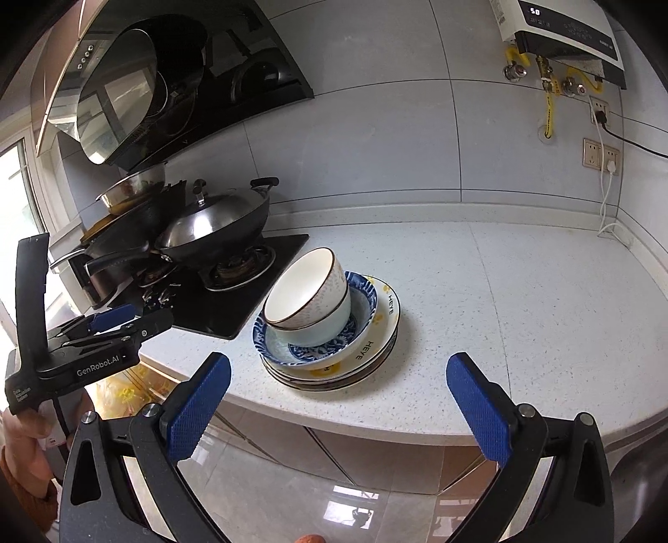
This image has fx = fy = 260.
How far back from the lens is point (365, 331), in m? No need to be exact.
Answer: The camera is 0.28 meters from point (365, 331).
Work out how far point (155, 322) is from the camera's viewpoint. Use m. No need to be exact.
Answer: 0.16 meters.
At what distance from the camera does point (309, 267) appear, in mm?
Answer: 317 millimeters or so.
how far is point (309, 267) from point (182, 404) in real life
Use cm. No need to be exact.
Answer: It's about 26 centimeters.
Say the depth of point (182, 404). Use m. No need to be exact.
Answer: Point (182, 404) sits about 0.07 meters away.
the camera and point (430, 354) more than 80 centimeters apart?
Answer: No
